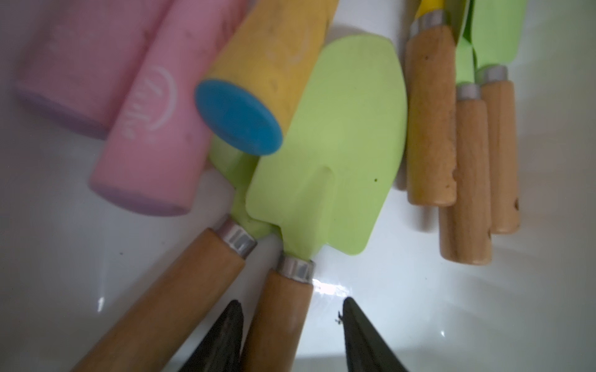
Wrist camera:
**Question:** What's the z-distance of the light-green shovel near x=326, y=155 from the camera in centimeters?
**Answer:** 8.6 centimeters from the camera.

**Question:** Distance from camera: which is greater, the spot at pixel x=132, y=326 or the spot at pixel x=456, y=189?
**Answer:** The farther one is the spot at pixel x=456, y=189.

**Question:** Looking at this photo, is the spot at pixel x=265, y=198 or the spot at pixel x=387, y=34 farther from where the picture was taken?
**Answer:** The spot at pixel x=387, y=34 is further.

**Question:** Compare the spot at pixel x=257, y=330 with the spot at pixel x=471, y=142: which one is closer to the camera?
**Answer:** It looks like the spot at pixel x=257, y=330 is nearer.

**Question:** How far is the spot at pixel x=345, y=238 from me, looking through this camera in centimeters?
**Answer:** That's 9.6 centimeters.

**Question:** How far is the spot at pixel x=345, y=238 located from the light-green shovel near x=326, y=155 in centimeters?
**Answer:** It comes to 3.7 centimeters.

